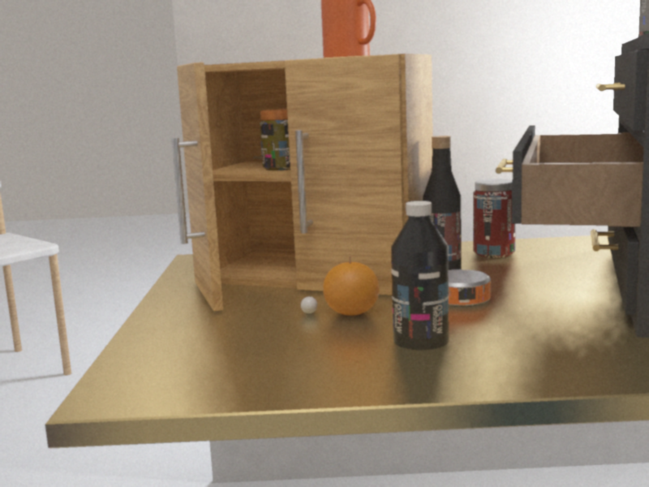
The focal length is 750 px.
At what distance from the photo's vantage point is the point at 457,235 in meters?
1.168

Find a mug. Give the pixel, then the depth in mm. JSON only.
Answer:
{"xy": [347, 28], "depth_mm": 1167}

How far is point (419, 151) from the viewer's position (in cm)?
116.7

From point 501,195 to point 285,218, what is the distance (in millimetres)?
390

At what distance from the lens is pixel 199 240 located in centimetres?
115.5

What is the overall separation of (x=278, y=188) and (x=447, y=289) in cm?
53.6

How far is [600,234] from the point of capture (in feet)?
3.891

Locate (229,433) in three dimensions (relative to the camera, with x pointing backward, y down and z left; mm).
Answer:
(-763, 193, 96)

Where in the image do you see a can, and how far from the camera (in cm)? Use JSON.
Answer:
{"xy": [468, 288], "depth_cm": 105.7}

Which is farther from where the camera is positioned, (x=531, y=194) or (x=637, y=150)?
(x=637, y=150)

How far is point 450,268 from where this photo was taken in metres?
1.173

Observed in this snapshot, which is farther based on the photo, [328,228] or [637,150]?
[637,150]

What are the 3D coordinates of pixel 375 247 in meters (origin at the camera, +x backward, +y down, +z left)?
(-1.126, 0.005, -0.076)

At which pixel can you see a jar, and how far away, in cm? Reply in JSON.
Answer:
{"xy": [275, 140], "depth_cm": 120.0}

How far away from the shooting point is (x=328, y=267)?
1160 millimetres

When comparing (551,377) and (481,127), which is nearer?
(551,377)

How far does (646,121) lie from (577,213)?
13.6cm

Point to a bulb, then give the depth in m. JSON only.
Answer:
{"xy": [309, 304], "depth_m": 1.058}

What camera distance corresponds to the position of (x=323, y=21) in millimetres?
1188

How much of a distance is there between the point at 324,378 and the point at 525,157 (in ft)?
1.369

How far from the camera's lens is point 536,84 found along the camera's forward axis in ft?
5.458
